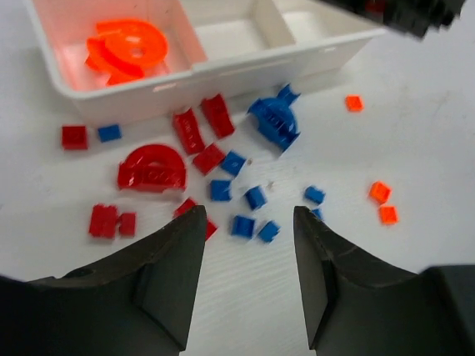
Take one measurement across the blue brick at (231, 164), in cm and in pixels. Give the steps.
Physical span ≈ 1.7 cm
Opposite edges: (227, 172), (238, 154)
Apparent span = √((238 − 227)² + (172 − 154)²) = 21 px
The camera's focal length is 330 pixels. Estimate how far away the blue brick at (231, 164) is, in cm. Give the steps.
Distance = focal length × physical span ÷ apparent span = 330 × 1.7 ÷ 21 = 26.7 cm
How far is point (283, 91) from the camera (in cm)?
31.0
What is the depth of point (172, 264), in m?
0.10
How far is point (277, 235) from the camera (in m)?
0.27
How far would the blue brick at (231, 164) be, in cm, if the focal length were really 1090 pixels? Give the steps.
Distance = focal length × physical span ÷ apparent span = 1090 × 1.7 ÷ 21 = 88.2 cm
